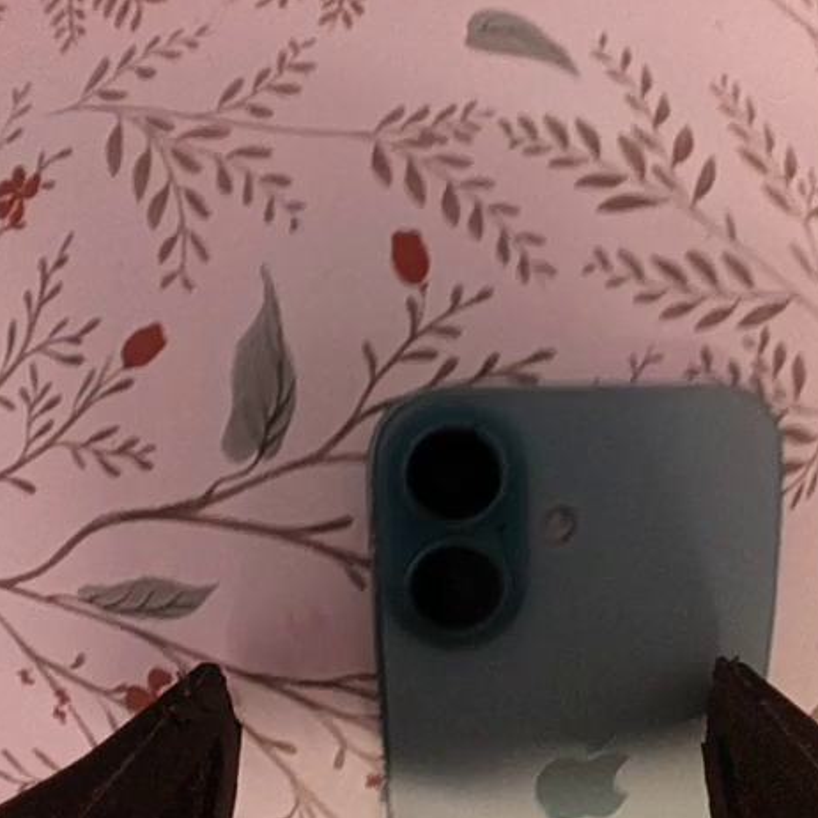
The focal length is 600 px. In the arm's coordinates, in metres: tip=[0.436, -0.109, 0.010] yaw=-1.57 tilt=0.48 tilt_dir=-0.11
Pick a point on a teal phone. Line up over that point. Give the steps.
Teal phone: at (574, 539)
Where the gripper would land: (469, 691)
Offset right in the picture ≈ 0.018 m
Offset up in the picture ≈ 0.028 m
Picture right, in the arm's axes = (cos(yaw), sin(yaw)) = (cos(-1.57), sin(-1.57)) = (0.001, -1.000)
Picture up, in the arm's axes = (-sin(yaw), cos(yaw)) = (1.000, 0.001)
Move = offset right × picture right + offset up × picture up = 0.018 × (0.001, -1.000) + 0.028 × (1.000, 0.001) = (0.028, -0.018) m
Target = tip + move = (0.436, -0.109) + (0.028, -0.018) = (0.464, -0.127) m
Distance to move = √(0.028² + (-0.018)²) = 0.033 m
Lined up already (within 0.02 m)? 0.033 ≥ 0.02, so no
